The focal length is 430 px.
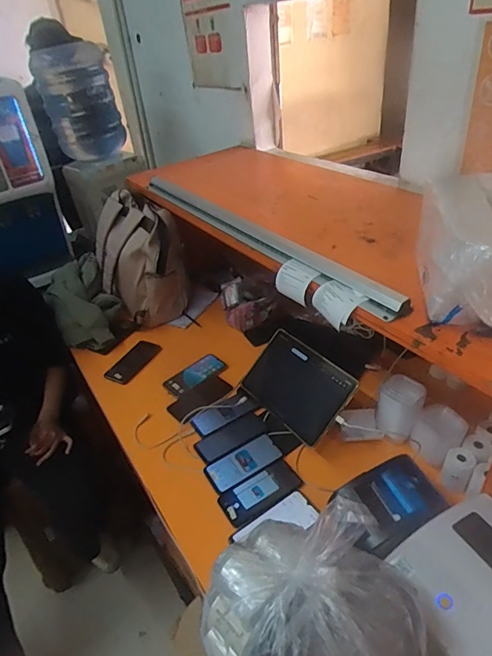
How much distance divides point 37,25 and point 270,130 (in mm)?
1034

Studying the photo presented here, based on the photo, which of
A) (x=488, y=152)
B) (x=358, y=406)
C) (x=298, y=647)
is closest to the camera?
(x=298, y=647)

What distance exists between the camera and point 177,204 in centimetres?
126.3

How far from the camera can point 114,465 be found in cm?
185.8

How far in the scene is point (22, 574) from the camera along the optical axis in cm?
174.7

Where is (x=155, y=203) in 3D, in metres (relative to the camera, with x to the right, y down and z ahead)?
(-0.264, -0.364, 1.269)

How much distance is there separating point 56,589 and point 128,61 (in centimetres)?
222.0

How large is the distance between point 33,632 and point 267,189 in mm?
1890

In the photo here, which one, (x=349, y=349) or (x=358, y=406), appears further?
(x=349, y=349)

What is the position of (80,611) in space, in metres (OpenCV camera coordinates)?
(-0.632, 1.084, 1.659)

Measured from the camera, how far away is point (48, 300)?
159.2 centimetres

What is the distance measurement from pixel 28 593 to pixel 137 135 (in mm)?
2095

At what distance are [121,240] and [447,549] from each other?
3.637ft

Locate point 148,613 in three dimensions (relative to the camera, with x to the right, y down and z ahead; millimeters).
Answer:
(-344, 1006, 1528)

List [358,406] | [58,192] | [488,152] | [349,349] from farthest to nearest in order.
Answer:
1. [58,192]
2. [349,349]
3. [358,406]
4. [488,152]

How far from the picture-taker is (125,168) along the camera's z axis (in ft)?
5.47

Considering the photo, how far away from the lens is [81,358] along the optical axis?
129.3 cm

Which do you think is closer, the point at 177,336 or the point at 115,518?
the point at 177,336

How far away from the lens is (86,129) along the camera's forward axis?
4.677 ft

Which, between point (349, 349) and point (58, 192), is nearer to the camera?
point (349, 349)

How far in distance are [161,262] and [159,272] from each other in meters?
0.03

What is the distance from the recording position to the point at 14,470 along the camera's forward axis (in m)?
1.82

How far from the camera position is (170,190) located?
1.29 m
